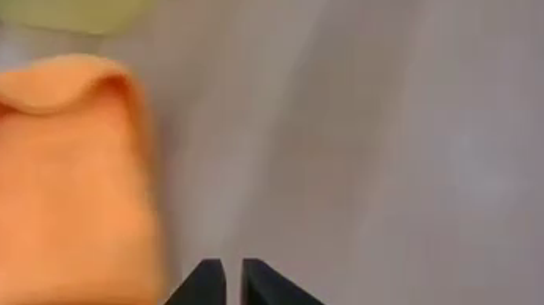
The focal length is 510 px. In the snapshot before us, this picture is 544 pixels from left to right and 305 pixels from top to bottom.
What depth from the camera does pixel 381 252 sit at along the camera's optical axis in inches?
7.13

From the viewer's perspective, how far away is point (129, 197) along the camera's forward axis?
0.209 metres

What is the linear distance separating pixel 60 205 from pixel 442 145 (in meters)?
0.155

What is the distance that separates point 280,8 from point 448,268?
0.528 feet

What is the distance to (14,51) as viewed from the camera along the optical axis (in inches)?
14.30

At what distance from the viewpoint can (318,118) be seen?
0.224m

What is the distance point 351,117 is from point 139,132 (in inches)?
3.67

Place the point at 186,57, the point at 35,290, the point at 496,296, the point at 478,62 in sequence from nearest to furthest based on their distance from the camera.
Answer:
the point at 496,296, the point at 35,290, the point at 478,62, the point at 186,57

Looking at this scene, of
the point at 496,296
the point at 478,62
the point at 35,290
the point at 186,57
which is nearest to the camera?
the point at 496,296

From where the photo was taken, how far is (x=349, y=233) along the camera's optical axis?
0.619ft

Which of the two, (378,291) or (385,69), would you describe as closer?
(378,291)

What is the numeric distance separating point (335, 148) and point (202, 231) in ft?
0.211

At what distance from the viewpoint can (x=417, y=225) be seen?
0.182m

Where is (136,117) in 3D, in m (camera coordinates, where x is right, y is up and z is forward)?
(-0.063, 0.016, 0.231)

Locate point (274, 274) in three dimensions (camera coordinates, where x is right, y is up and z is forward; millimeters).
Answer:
(0, -23, 98)

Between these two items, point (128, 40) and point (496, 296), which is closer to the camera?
point (496, 296)

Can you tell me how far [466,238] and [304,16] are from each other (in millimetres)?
139

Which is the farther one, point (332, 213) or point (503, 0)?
point (503, 0)

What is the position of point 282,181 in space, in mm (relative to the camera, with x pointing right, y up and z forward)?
(3, -12, 212)

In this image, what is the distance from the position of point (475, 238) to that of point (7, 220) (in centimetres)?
18.8

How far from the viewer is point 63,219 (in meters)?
0.206

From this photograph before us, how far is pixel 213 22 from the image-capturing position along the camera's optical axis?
0.290 meters

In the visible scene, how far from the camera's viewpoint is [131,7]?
1.046ft
